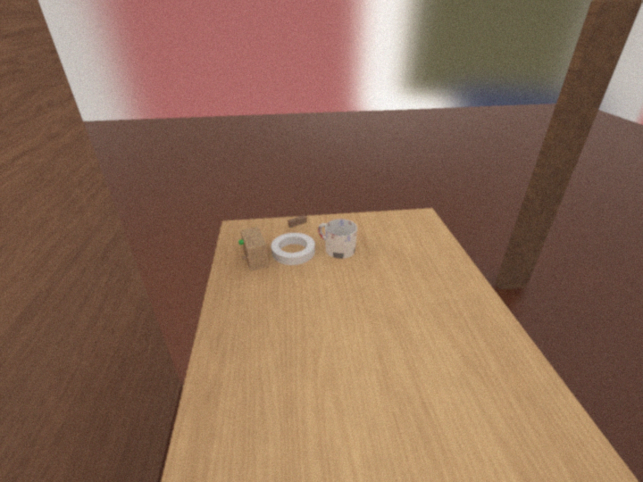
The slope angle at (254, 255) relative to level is 90 degrees.
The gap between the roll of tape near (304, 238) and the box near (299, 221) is 65 mm.
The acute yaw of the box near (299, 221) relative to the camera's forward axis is 59 degrees.
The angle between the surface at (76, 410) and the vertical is 0 degrees.
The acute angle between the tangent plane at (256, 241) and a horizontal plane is 0 degrees.
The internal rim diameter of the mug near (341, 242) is 81 mm.
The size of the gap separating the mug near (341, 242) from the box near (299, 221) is 106 mm.
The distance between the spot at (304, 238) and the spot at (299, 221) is 113 mm.
